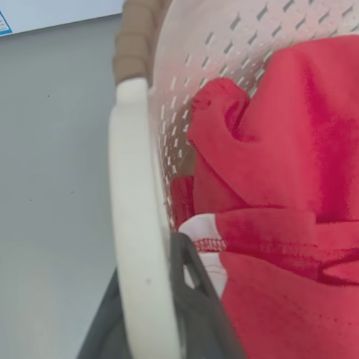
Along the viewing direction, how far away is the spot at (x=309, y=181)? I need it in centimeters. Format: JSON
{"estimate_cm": 15.0}
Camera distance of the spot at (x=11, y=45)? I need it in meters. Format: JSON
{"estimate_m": 0.419}
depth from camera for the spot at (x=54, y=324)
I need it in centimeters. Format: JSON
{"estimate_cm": 36.7}
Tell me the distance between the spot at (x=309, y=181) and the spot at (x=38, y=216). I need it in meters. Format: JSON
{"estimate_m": 0.328}
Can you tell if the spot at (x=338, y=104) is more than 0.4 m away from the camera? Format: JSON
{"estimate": false}
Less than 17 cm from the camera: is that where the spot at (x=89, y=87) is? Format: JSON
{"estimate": false}
